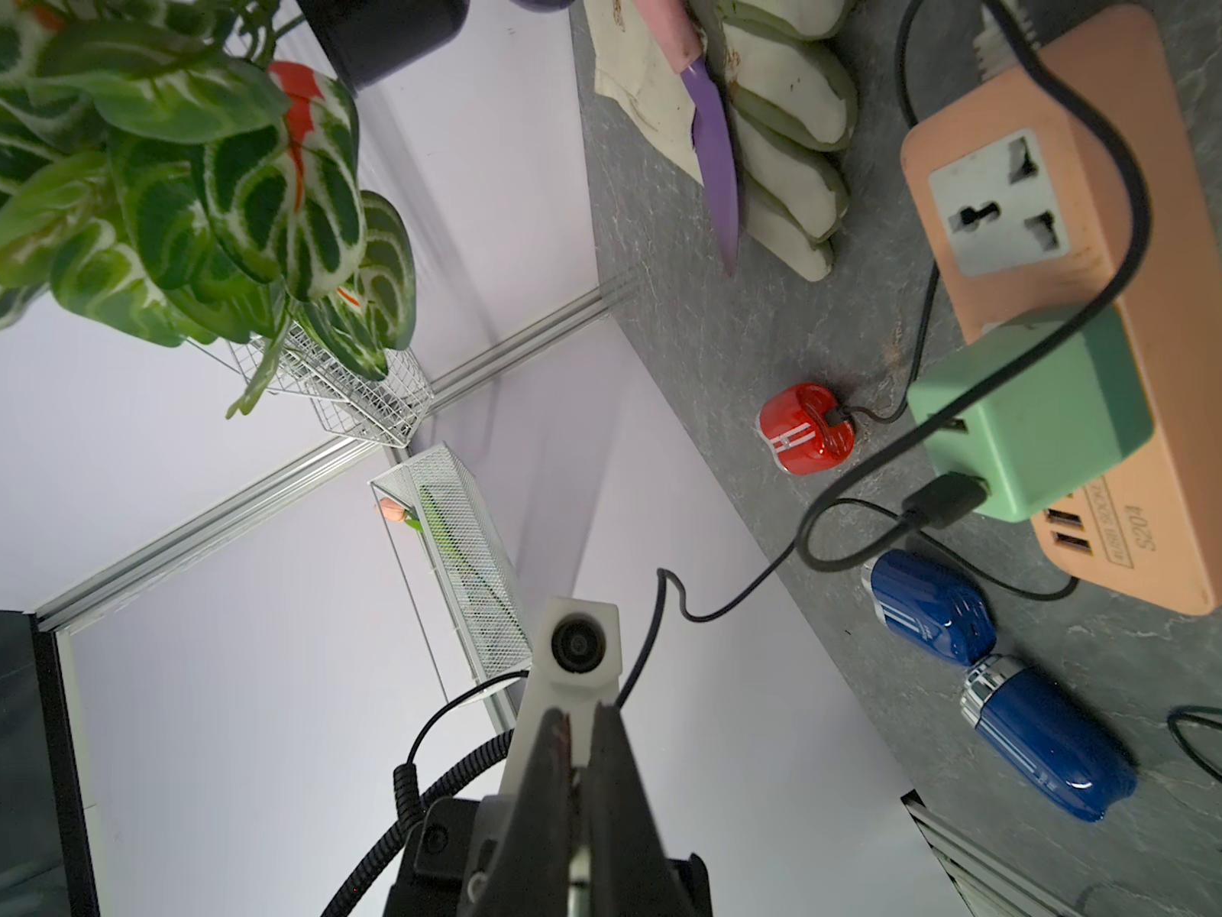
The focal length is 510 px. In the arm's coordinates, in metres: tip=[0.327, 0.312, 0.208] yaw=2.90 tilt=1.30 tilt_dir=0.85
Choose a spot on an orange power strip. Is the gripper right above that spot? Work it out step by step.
Orange power strip: pixel (1171, 306)
Going straight down, the gripper lands: right of the image
Offset right in the image ≈ 0.002 m
Offset up in the image ≈ -0.033 m
Image right, in the arm's axes = (cos(yaw), sin(yaw)) = (cos(2.90), sin(2.90)) = (-0.971, 0.239)
Image up, in the arm's axes = (-sin(yaw), cos(yaw)) = (-0.239, -0.971)
Move = offset right * image right + offset up * image up = 0.002 * (-0.971, 0.239) + (-0.033) * (-0.239, -0.971) = (0.006, 0.033) m
Target = tip + move = (0.327, 0.312) + (0.006, 0.033) = (0.333, 0.345) m
Length of the move = sqrt(0.006^2 + 0.033^2) = 0.034 m
Lined up (within 0.02 m)? 0.034 >= 0.02, so no
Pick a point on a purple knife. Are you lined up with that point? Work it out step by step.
Purple knife: pixel (715, 150)
Going straight down, the gripper lands: right of the image
Offset right in the image ≈ -0.156 m
Offset up in the image ≈ -0.184 m
Image right, in the arm's axes = (cos(yaw), sin(yaw)) = (cos(2.90), sin(2.90)) = (-0.971, 0.239)
Image up, in the arm's axes = (-sin(yaw), cos(yaw)) = (-0.239, -0.971)
Move = offset right * image right + offset up * image up = -0.156 * (-0.971, 0.239) + (-0.184) * (-0.239, -0.971) = (0.195, 0.141) m
Target = tip + move = (0.327, 0.312) + (0.195, 0.141) = (0.522, 0.453) m
Length of the move = sqrt(0.195^2 + 0.141^2) = 0.241 m
Lined up (within 0.02 m)? 0.241 >= 0.02, so no
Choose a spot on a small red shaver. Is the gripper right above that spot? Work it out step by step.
Small red shaver: pixel (807, 430)
Going straight down, the gripper lands: right of the image
Offset right in the image ≈ 0.004 m
Offset up in the image ≈ -0.221 m
Image right, in the arm's axes = (cos(yaw), sin(yaw)) = (cos(2.90), sin(2.90)) = (-0.971, 0.239)
Image up, in the arm's axes = (-sin(yaw), cos(yaw)) = (-0.239, -0.971)
Move = offset right * image right + offset up * image up = 0.004 * (-0.971, 0.239) + (-0.221) * (-0.239, -0.971) = (0.049, 0.216) m
Target = tip + move = (0.327, 0.312) + (0.049, 0.216) = (0.376, 0.528) m
Length of the move = sqrt(0.049^2 + 0.216^2) = 0.221 m
Lined up (within 0.02 m)? 0.221 >= 0.02, so no
